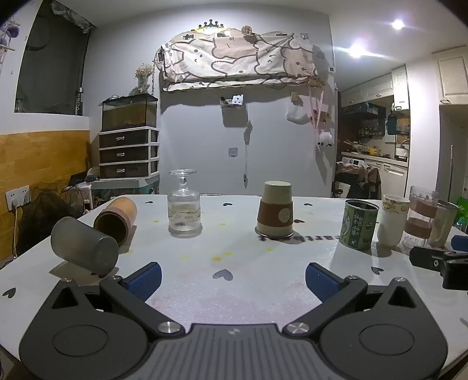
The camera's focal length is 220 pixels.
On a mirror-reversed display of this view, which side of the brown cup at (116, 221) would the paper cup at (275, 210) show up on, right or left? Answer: Left.
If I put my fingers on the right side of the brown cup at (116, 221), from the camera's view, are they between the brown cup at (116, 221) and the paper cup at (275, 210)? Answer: Yes.
